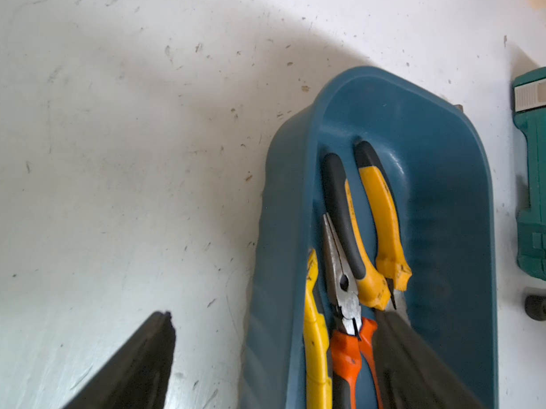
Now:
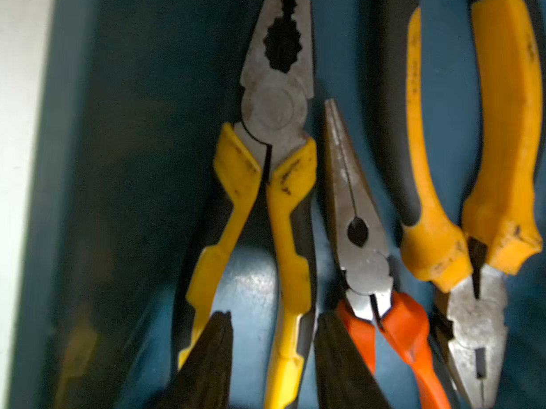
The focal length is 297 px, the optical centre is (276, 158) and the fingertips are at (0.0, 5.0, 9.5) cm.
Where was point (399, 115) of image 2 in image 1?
[348, 226]
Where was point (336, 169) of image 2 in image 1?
[332, 250]
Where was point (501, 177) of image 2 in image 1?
[389, 244]
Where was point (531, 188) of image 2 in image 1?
[401, 246]
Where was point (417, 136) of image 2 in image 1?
[357, 234]
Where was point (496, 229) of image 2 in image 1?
[394, 269]
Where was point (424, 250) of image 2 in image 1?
[370, 290]
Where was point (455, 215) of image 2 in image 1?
[373, 268]
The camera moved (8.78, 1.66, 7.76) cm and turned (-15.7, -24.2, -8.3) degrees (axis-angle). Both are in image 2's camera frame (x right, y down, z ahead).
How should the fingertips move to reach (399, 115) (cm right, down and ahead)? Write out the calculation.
In image 1: (348, 226)
Lens distortion: small
Without the rotation = (348, 226) rotated by (15.7, 24.2, 8.3) degrees = (494, 170)
Shift in x = 494 − 399 = 95 px
Pixels from centre = 494 − 276 = 218 px
Depth = (focal length × move right − pixels from centre × move ahead) / shift = (297 × 8.78 − 218 × 7.76) / 95 = (2607.66 − 1691.68) / 95 = 915.98 / 95 = 9.6 cm
Right of the camera = (x − centre x) × depth / focal length = (399 − 276) × 9.6 / 297 = 4.0 cm
Down from the camera = (y − centre y) × depth / focal length = (115 − 158) × 9.6 / 297 = -1.4 cm
From the fingertips = (right, down, depth) − fingertips = (4.0, -1.4, 9.6) − (0.0, 5.0, 9.5) = (4.0, -6.4, 0.1) cm
Is that point where the fingertips would close? no
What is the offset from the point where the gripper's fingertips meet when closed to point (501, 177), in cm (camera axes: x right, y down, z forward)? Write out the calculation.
In image 1: (389, 244)
Lens distortion: small, but non-square pixels can throw off triangulation
Estimated depth ≈ 10.5 cm
Right of the camera = (x − centre x) × depth / focal length = (501 − 276) × 10.5 / 297 = 8.0 cm
Down from the camera = (y − centre y) × depth / focal length = (177 − 158) × 10.5 / 297 = 0.7 cm
From the fingertips = (right, down, depth) − fingertips = (8.0, 0.7, 10.5) − (0.0, 5.0, 9.5) = (8.0, -4.3, 1.0) cm
Is that point where the fingertips would close? no
